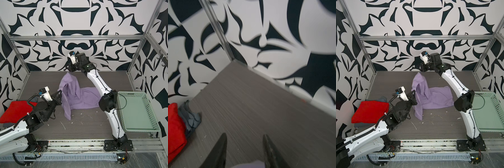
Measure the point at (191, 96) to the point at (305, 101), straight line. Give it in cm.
Roughly 64.5 cm
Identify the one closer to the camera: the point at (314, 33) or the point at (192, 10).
The point at (314, 33)
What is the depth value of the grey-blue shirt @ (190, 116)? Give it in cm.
Roughly 45.3 cm
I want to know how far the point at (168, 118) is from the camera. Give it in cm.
Roughly 41.8 cm
